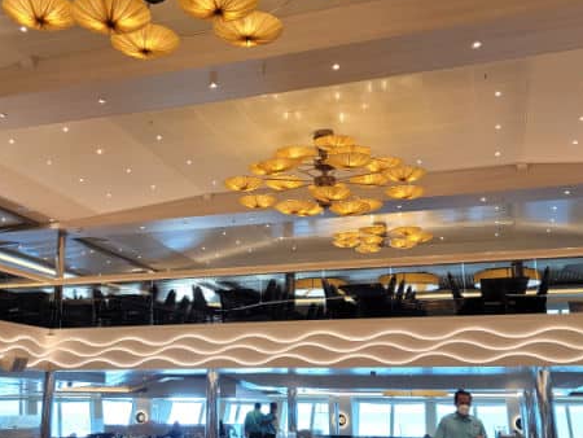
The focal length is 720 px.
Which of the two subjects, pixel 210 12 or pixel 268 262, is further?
pixel 268 262

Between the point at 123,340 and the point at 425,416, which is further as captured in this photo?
the point at 425,416

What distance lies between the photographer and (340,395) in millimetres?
23954

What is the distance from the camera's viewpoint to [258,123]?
12435mm

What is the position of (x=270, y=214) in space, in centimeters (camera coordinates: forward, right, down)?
(1565, -48, -10)

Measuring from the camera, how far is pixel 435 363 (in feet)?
43.4

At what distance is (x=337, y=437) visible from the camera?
1924 centimetres

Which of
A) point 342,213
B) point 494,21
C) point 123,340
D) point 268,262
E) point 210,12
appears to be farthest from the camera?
point 268,262

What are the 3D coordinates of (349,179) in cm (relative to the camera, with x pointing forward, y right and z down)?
(1116, 87, -61)

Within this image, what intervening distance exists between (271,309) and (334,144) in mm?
5261

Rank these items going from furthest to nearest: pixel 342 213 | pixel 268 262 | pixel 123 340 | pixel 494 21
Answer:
pixel 268 262 → pixel 123 340 → pixel 342 213 → pixel 494 21

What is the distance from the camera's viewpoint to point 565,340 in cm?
1284

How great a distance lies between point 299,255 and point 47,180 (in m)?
10.6

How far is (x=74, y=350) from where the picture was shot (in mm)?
15515

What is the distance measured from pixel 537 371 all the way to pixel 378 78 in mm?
6769

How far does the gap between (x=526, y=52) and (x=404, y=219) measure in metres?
10.9

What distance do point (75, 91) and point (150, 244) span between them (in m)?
11.3

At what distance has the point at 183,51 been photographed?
8.99 m

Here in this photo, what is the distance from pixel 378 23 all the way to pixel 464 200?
7.30 metres

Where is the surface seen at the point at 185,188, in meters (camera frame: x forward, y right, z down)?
(15.67, -2.34, -0.67)

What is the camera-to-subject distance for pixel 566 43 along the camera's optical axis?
850 cm

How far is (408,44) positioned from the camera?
8.44 meters

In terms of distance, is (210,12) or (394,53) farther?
(394,53)
